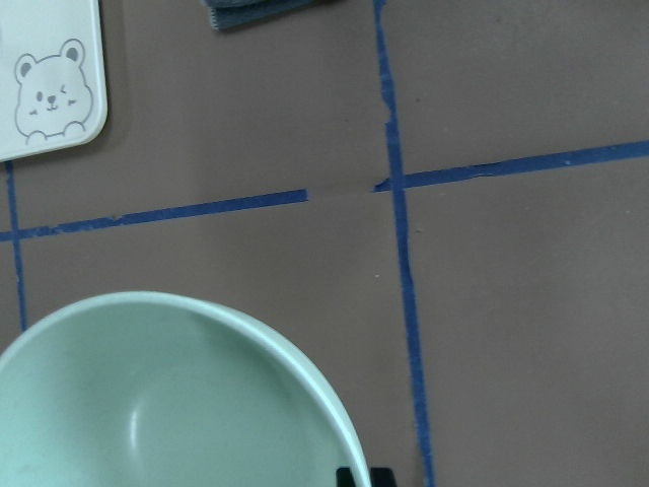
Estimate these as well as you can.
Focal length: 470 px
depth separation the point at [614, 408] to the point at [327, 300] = 6.7 centimetres
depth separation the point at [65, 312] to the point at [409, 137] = 17.0 centimetres
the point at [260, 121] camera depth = 38.7 centimetres
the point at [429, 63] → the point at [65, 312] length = 28.4 centimetres
